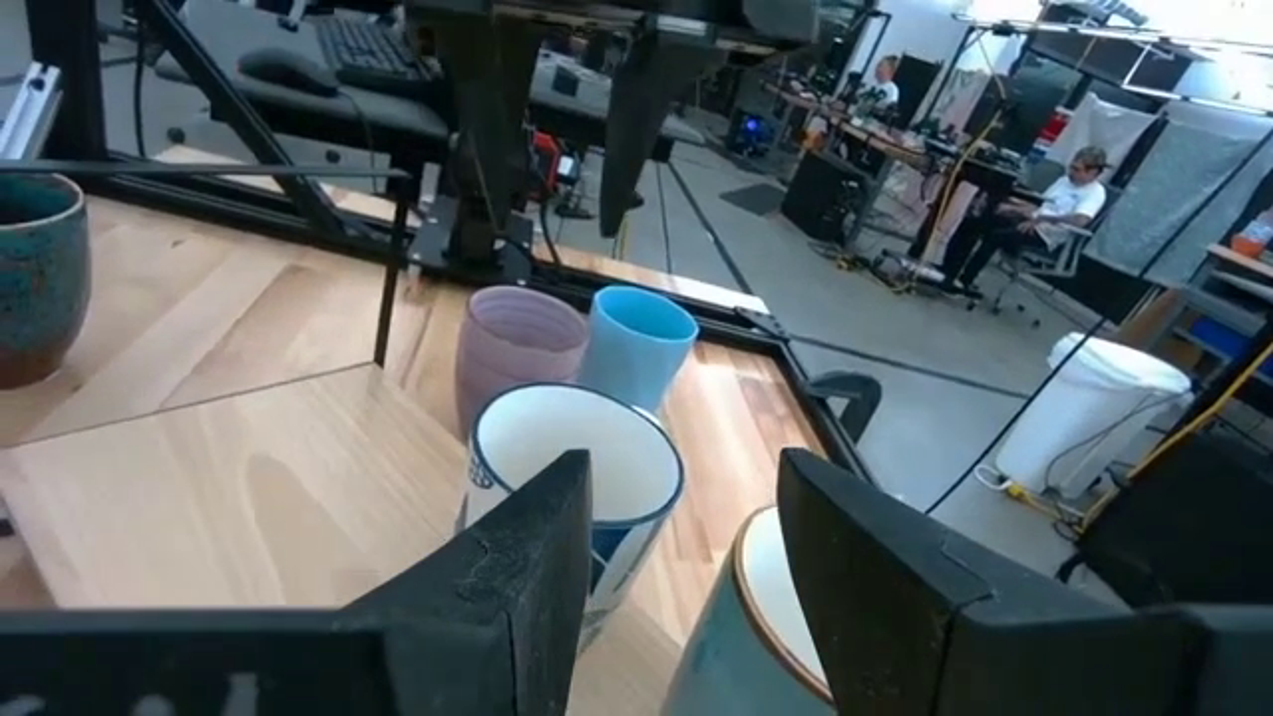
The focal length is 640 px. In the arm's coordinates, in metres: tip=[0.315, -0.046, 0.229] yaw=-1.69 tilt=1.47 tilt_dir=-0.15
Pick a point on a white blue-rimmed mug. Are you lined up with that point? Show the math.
White blue-rimmed mug: at (545, 418)
Spot straight below the gripper: below the image
Offset right in the image ≈ -0.020 m
Offset up in the image ≈ 0.150 m
Image right, in the arm's axes = (cos(yaw), sin(yaw)) = (cos(-1.69), sin(-1.69)) = (-0.119, -0.993)
Image up, in the arm's axes = (-sin(yaw), cos(yaw)) = (0.993, -0.119)
Move = offset right · image right + offset up · image up = -0.020 · (-0.119, -0.993) + 0.150 · (0.993, -0.119) = (0.151, 0.002) m
Target = tip + move = (0.315, -0.046) + (0.151, 0.002) = (0.466, -0.044) m
Distance to move = √(0.151² + 0.002²) = 0.151 m
Lined up (within 0.02 m)? 0.151 ≥ 0.02, so no
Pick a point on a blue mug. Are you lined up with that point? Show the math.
Blue mug: at (639, 357)
Spot straight below the gripper: below the image
Offset right in the image ≈ 0.044 m
Offset up in the image ≈ 0.365 m
Image right, in the arm's axes = (cos(yaw), sin(yaw)) = (cos(-1.69), sin(-1.69)) = (-0.119, -0.993)
Image up, in the arm's axes = (-sin(yaw), cos(yaw)) = (0.993, -0.119)
Move = offset right · image right + offset up · image up = 0.044 · (-0.119, -0.993) + 0.365 · (0.993, -0.119) = (0.357, -0.087) m
Target = tip + move = (0.315, -0.046) + (0.357, -0.087) = (0.672, -0.133) m
Distance to move = √(0.357² + (-0.087)²) = 0.367 m
Lined up (within 0.02 m)? 0.367 ≥ 0.02, so no
